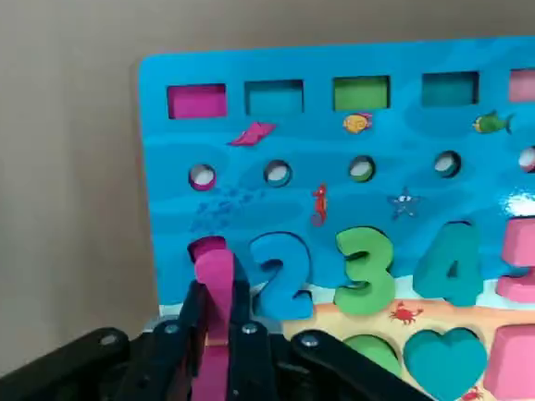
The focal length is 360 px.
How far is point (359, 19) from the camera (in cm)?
16.4
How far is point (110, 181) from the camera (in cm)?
17.1
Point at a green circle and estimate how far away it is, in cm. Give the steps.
Pixel: (369, 346)
Opposite edges: (355, 336), (400, 364)
Span in the image = √((400 - 355)² + (364 - 336)²) = 53 px
True span ≈ 2.6 cm
Depth = focal length × true span / span in the image = 360 × 2.6 / 53 = 17.7 cm
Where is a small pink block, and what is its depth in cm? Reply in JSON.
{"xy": [509, 378], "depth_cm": 18.1}
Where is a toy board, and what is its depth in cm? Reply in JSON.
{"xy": [356, 174], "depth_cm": 17.2}
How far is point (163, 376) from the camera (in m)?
0.082
